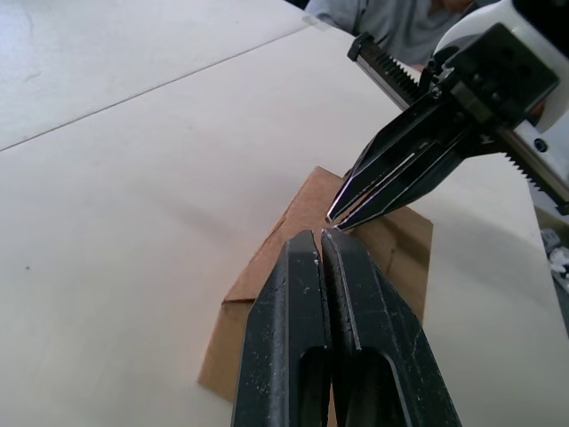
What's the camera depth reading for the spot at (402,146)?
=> 13.9 cm
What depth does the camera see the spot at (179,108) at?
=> 29.3 cm
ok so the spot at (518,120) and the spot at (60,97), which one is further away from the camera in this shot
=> the spot at (60,97)
